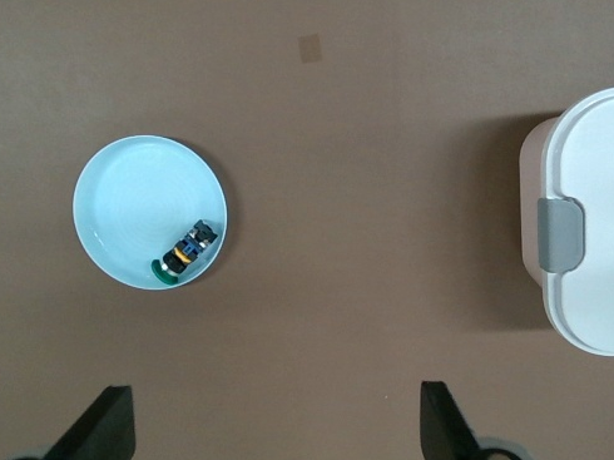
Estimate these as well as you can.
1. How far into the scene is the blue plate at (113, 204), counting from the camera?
58.6cm.
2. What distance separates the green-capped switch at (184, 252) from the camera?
55.5cm.
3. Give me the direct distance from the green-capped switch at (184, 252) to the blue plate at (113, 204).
11.4cm.
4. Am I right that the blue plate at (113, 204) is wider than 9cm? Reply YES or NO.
YES.
